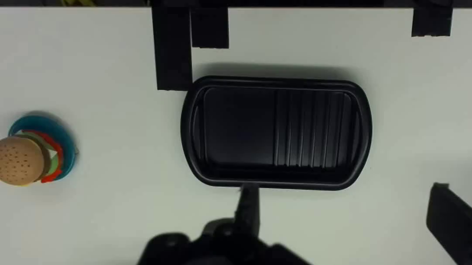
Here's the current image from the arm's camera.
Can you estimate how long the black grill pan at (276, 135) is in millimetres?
264
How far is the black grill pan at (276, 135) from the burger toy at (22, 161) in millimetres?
336
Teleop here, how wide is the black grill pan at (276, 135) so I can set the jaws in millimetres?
153
